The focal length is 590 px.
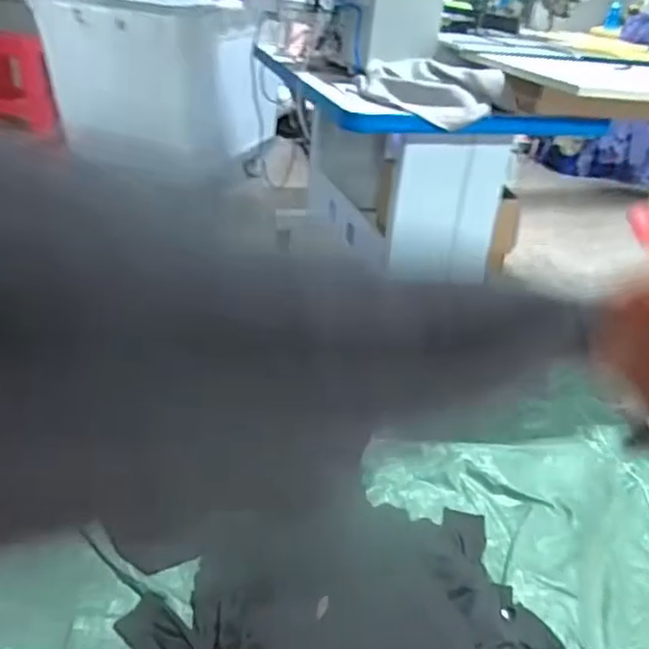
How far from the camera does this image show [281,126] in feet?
7.047

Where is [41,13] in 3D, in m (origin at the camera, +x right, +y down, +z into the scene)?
(-0.898, -0.987, 1.889)

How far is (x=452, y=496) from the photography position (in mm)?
1252

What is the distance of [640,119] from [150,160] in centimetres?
164.1

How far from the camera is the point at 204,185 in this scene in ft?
7.364

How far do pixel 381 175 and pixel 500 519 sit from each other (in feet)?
4.120

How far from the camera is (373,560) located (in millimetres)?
837

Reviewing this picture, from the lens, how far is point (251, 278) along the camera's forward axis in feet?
7.735

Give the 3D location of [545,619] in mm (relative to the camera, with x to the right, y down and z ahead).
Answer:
(386, 516, 1040)

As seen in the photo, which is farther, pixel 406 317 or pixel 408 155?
pixel 406 317

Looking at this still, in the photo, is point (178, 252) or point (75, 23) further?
point (178, 252)

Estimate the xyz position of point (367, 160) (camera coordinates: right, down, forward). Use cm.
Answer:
(14.4, -54.6, 197.4)

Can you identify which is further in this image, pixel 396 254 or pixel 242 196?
pixel 242 196

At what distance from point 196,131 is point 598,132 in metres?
1.432

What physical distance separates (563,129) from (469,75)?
24.1cm

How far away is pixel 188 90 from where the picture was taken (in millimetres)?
2078

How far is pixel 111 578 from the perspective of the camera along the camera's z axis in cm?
105.5

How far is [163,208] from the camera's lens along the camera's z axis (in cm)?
225.3

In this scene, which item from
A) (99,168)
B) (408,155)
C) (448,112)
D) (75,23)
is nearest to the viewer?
(448,112)

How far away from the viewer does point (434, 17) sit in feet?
4.279

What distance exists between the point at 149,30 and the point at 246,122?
42.0 cm

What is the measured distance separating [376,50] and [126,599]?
119.8 cm

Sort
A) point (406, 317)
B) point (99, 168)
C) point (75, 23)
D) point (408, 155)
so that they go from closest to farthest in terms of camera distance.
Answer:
1. point (408, 155)
2. point (406, 317)
3. point (75, 23)
4. point (99, 168)
